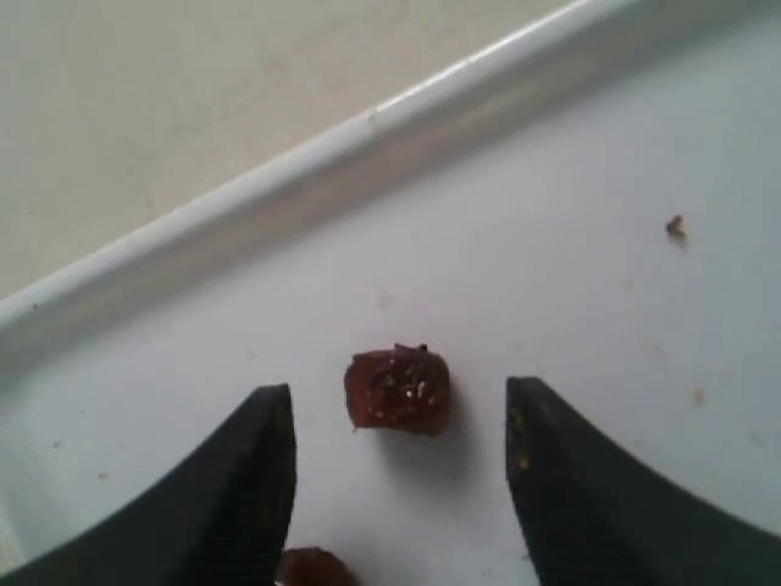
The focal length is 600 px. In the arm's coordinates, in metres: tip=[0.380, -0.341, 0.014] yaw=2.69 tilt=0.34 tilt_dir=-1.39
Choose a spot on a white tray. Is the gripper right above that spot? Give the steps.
White tray: pixel (481, 219)
Spot straight below the gripper: (405, 408)
Offset right in the image ~ 0.015 m
Offset up in the image ~ 0.041 m
Image right, in the arm's axes = (cos(yaw), sin(yaw)) = (cos(2.69), sin(2.69)) = (-0.900, 0.436)
Image up, in the arm's axes = (-sin(yaw), cos(yaw)) = (-0.436, -0.900)
Move = offset right * image right + offset up * image up = 0.015 * (-0.900, 0.436) + 0.041 * (-0.436, -0.900) = (-0.031, -0.030) m
New position = tip + move = (0.380, -0.341) + (-0.031, -0.030) = (0.349, -0.371) m
Length of the move = sqrt((-0.031)**2 + (-0.030)**2) = 0.043 m
Lined up (within 0.02 m)? 0.043 >= 0.02, so no
